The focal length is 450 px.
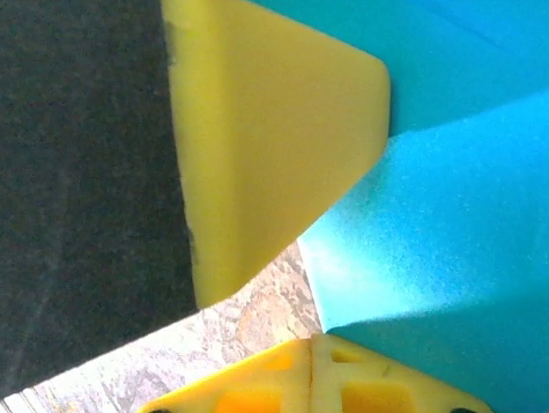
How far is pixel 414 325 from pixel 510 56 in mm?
45

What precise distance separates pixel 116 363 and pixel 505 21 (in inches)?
6.11

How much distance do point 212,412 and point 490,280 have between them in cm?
4.6

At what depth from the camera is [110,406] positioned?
17.2cm

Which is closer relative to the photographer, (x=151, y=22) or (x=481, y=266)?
(x=151, y=22)

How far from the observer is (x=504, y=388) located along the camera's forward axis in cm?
6.8

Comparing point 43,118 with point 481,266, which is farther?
point 481,266

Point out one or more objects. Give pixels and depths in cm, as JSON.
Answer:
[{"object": "paper", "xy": [490, 223], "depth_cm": 6.4}]

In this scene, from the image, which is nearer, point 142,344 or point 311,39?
point 311,39

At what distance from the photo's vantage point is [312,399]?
0.067 metres

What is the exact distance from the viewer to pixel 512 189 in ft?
0.200

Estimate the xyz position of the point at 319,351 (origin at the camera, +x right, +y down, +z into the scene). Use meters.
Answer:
(0.008, 0.026, 0.083)

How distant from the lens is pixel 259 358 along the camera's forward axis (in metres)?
0.082

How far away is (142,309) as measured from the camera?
5.1 centimetres

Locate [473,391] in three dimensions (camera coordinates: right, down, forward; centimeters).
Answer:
(3.2, 3.0, 7.1)

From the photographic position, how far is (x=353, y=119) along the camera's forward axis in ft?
0.204

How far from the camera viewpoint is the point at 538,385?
6.5cm
